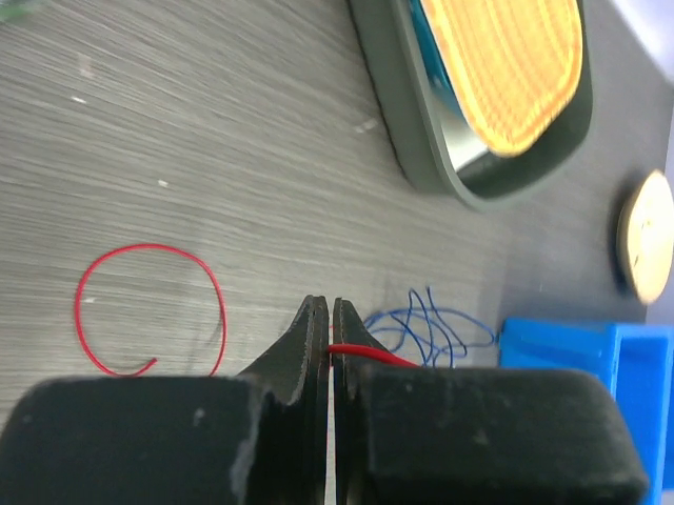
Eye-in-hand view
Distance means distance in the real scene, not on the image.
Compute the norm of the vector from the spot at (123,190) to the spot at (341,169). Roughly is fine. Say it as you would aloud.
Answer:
Fifteen centimetres
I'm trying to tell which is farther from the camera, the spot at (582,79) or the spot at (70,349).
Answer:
The spot at (582,79)
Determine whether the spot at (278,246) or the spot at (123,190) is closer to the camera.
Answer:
The spot at (123,190)
